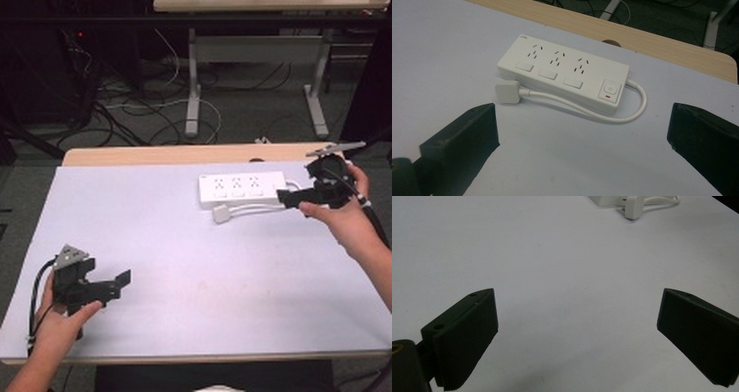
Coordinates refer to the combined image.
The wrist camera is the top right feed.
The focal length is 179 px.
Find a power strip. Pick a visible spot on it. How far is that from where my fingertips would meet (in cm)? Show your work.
Where the fingertips would meet: at (579, 108), depth ≈ 11.2 cm
Power strip: at (564, 71), depth ≈ 29.4 cm
Ahead = object depth - fingertip depth = 29.4 - 11.2 = 18.2 cm
Right of the fingertips ≈ -1.0 cm
Down from the fingertips ≈ -5.0 cm
Total distance = √(ahead² + right² + down²) = √(18.2² + (-1.0)² + (-5.0)²) = 18.9 cm
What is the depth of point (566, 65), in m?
0.300
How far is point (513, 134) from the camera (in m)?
0.266
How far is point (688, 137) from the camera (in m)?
0.079
